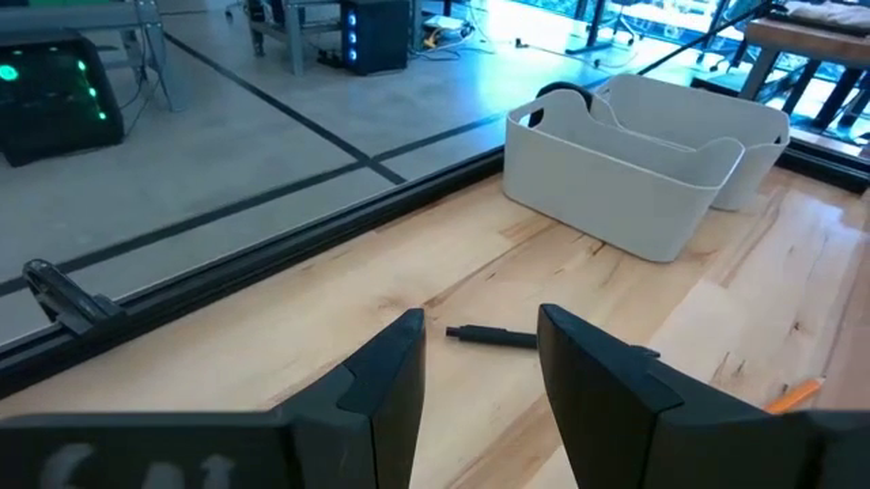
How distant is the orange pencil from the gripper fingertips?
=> 30.2 centimeters
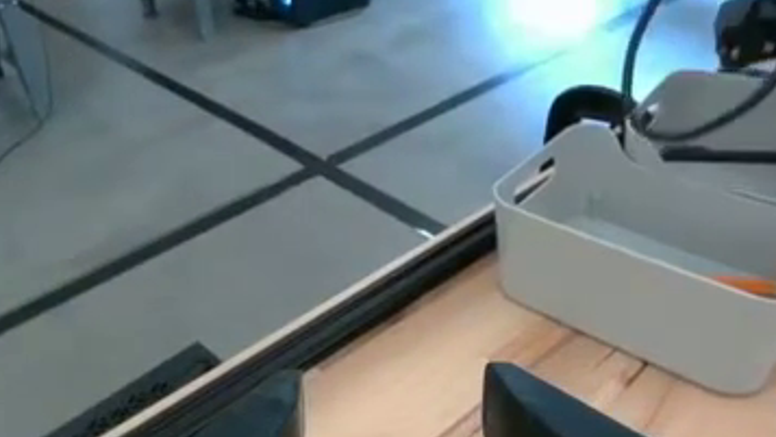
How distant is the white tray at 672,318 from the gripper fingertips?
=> 35.3 centimeters
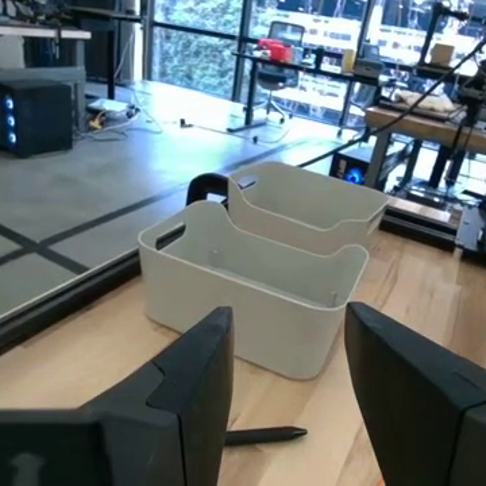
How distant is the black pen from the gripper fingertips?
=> 23.4 centimeters
